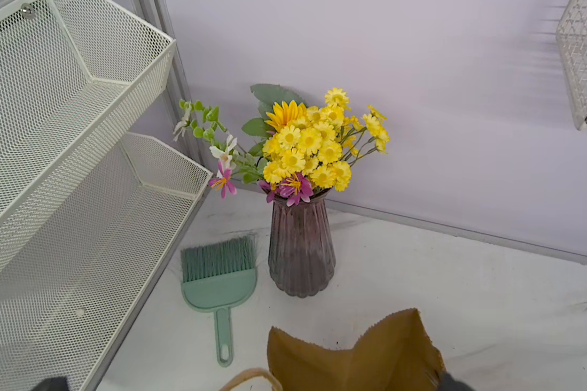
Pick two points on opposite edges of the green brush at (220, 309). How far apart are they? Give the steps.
Real size ≈ 18.7 cm
Opposite edges: (216, 243), (225, 366)
Size in pixels = √((225 − 216)² + (366 − 243)²) = 123 px
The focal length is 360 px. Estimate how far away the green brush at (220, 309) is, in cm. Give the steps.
Depth = focal length × real size ÷ size in pixels = 360 × 18.7 ÷ 123 = 54.7 cm
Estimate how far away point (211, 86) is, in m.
0.614
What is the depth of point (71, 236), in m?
0.448
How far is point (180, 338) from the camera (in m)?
0.529
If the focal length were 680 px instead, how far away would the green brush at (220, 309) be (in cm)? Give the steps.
Depth = focal length × real size ÷ size in pixels = 680 × 18.7 ÷ 123 = 103.4 cm
